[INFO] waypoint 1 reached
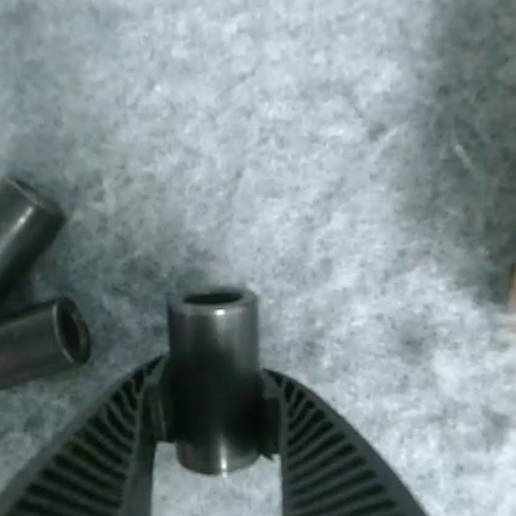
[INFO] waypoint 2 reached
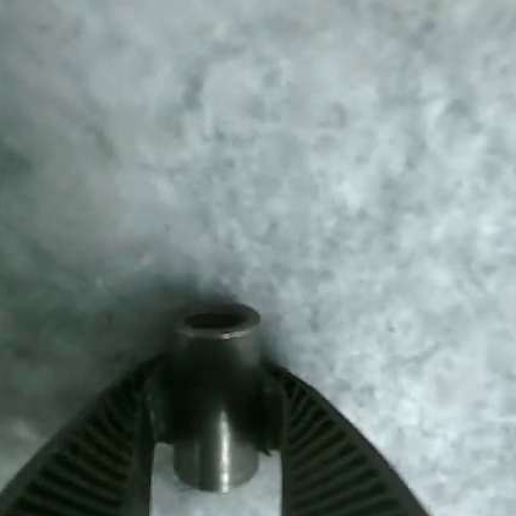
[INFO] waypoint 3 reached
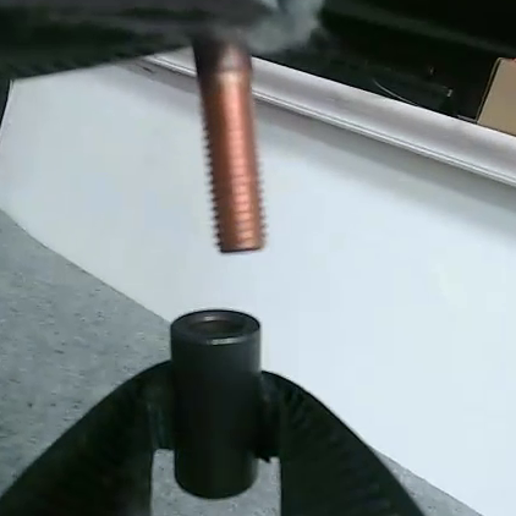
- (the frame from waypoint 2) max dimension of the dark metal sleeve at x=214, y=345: 34 millimetres
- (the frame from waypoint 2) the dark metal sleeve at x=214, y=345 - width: 17 millimetres
